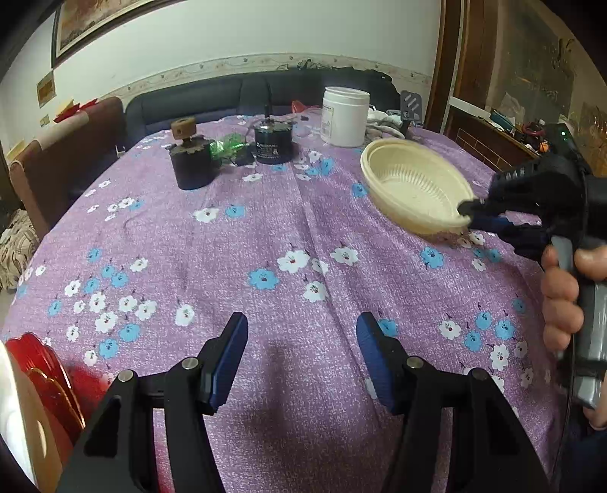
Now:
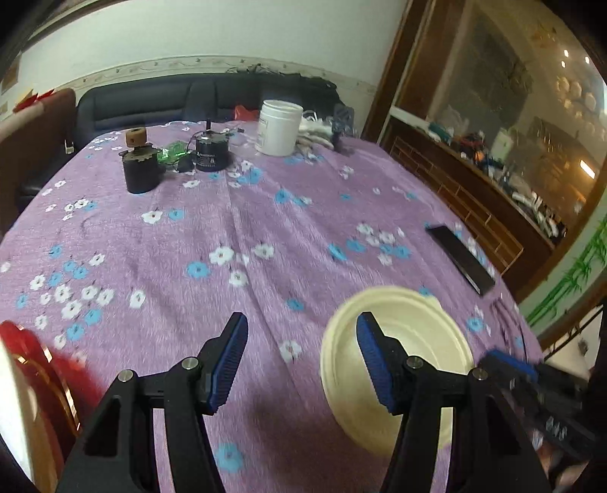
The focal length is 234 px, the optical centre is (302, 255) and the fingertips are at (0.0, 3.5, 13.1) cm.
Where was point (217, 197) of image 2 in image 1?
[284, 190]
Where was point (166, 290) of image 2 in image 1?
[222, 305]
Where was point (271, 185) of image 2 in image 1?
[345, 177]
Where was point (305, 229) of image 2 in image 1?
[391, 228]
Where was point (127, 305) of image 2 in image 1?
[171, 321]
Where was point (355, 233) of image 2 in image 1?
[446, 233]
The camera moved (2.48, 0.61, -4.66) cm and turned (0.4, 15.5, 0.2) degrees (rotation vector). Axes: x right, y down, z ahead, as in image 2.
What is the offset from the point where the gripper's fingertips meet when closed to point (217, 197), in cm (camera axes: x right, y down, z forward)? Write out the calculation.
Match in image 1: (284, 190)
Lens distortion: small
With the camera's turn undone = (284, 190) rotated by (-0.4, -15.5, -0.2) degrees = (217, 188)
Disparity in y = 188 - 197 = -9 px, too small to triangulate
Depth ≈ 30.5 cm
Right of the camera ≈ -12.0 cm
Down from the camera ≈ -8.2 cm
Offset = (right, down, depth) - fingertips = (-12.0, -8.2, 30.5) - (0.0, 3.5, 13.1) = (-12.0, -11.7, 17.4) cm
Would the fingertips close on that exact spot? no
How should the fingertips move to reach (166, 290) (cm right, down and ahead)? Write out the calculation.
Match in image 1: (222, 305)
Lens distortion: too large to triangulate
Depth ≈ 19.2 cm
Right of the camera ≈ -12.9 cm
Down from the camera ≈ 3.3 cm
Offset = (right, down, depth) - fingertips = (-12.9, 3.3, 19.2) - (0.0, 3.5, 13.1) = (-12.9, -0.2, 6.1) cm
Would the fingertips close on that exact spot? no
